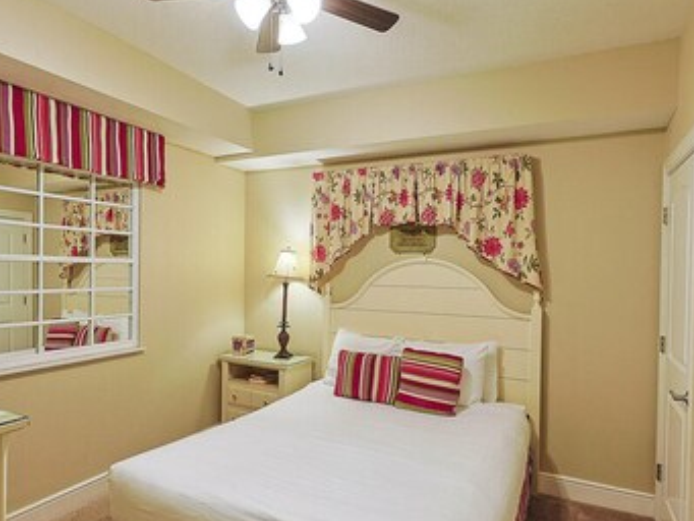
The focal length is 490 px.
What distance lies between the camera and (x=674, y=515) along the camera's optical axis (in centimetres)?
236

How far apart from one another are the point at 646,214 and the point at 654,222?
63 mm

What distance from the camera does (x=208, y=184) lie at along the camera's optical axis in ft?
12.5

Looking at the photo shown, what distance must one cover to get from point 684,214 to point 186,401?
3.25 metres

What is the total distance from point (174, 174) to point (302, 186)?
40.1 inches

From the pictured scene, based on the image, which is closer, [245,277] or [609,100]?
[609,100]

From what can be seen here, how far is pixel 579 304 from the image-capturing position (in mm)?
3101

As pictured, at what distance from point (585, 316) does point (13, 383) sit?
10.6 feet

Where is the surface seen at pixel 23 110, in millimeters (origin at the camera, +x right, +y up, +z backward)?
(-1647, 752, -2453)

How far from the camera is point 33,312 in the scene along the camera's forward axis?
2.69 metres

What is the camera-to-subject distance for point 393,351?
3232 mm

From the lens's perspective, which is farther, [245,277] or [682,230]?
[245,277]

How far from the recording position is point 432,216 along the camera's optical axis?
340cm

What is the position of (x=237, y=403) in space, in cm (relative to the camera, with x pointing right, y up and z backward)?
(-86, -112, -374)

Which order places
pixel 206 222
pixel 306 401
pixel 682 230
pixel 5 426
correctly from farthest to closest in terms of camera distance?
1. pixel 206 222
2. pixel 306 401
3. pixel 682 230
4. pixel 5 426

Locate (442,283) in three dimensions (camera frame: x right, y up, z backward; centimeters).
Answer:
(64, -17, -340)

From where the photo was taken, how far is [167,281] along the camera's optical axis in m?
3.43

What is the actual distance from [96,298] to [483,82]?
2.75m

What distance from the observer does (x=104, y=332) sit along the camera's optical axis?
3076 mm

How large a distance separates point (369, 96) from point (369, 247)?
106cm

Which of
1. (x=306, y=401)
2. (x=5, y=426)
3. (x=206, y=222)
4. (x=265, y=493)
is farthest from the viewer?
(x=206, y=222)

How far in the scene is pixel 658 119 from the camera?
2.76 metres
